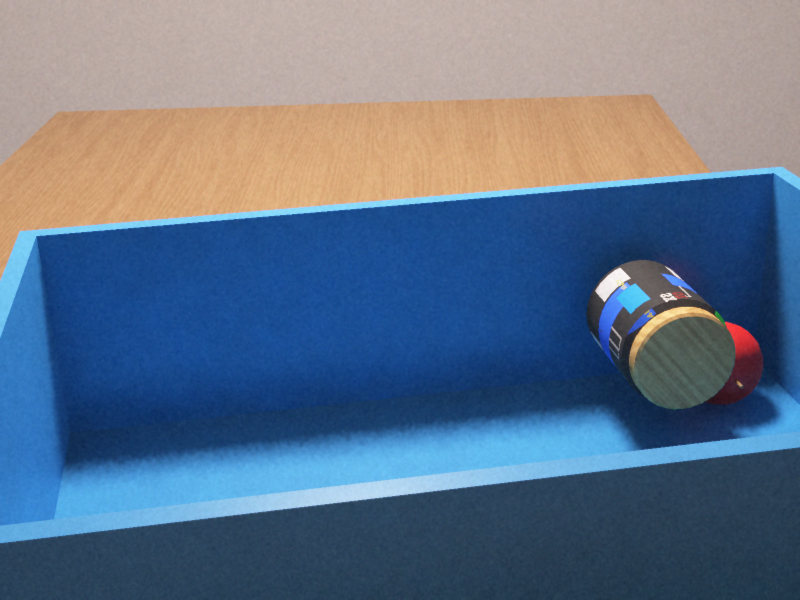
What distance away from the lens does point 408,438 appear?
0.884m

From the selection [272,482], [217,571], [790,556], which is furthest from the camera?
[272,482]

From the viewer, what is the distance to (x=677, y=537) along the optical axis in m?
0.554

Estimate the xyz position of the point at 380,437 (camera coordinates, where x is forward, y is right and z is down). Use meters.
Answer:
(0.886, -0.015, 0.106)

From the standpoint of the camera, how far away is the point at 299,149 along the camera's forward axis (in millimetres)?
1609

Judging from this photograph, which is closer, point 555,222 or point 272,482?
point 272,482

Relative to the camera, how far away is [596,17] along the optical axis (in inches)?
128.17

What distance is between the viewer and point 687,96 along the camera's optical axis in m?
3.365

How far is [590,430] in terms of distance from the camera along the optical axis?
0.886m

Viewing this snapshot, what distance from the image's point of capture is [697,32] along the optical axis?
129.51 inches

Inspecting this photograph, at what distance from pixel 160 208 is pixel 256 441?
587mm

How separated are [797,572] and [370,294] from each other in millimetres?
419

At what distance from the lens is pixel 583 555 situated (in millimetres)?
549

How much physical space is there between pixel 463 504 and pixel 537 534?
42 millimetres

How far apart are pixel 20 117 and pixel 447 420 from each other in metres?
2.695

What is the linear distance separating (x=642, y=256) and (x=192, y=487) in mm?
398

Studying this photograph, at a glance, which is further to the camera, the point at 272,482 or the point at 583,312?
the point at 583,312

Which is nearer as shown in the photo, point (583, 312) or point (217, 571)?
point (217, 571)

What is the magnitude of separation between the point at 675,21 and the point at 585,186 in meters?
2.557

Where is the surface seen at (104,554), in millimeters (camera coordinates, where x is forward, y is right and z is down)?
(505, -130, 112)

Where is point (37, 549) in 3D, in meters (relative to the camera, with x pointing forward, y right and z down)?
(0.499, -0.158, 0.109)

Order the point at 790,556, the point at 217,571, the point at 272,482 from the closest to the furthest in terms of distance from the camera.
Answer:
the point at 217,571 → the point at 790,556 → the point at 272,482

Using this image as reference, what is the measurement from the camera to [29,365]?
765 mm
